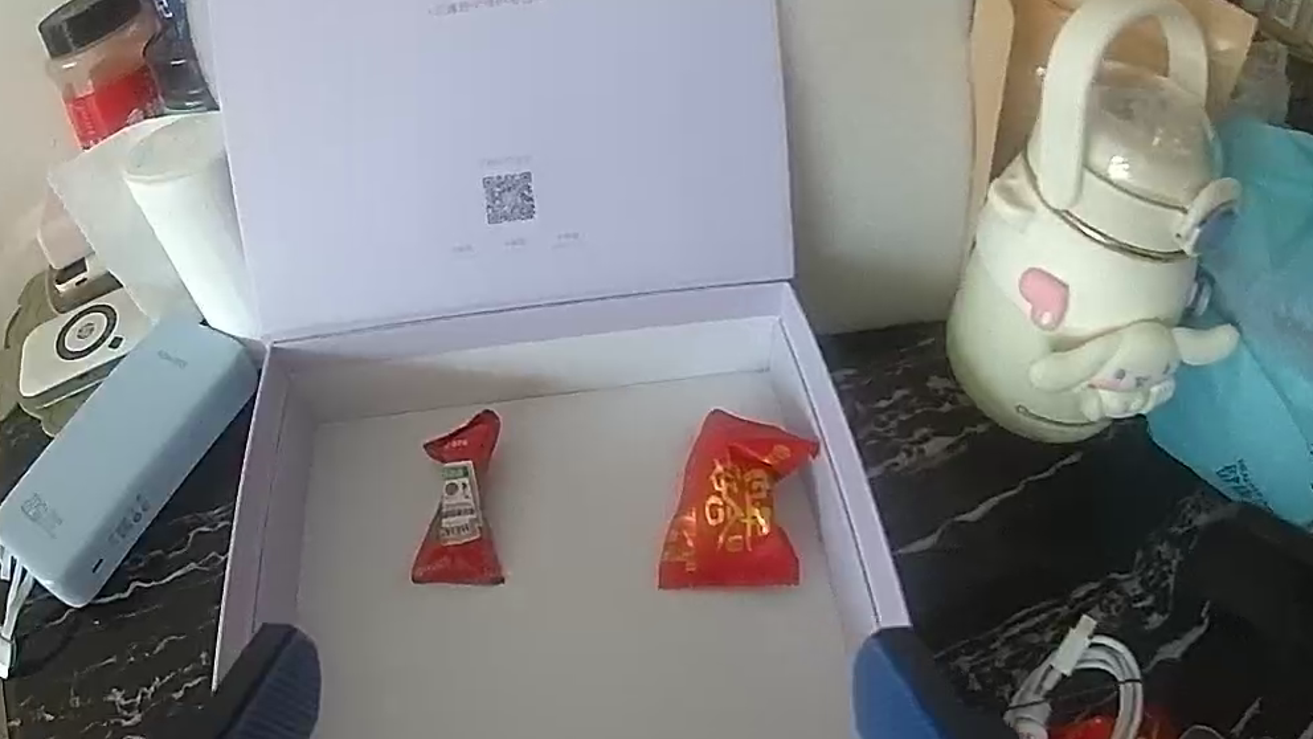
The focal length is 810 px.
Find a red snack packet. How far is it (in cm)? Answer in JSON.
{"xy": [723, 535], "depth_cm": 30.1}
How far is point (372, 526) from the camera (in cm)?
33.2
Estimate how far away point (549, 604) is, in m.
0.306
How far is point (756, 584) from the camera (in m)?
0.305
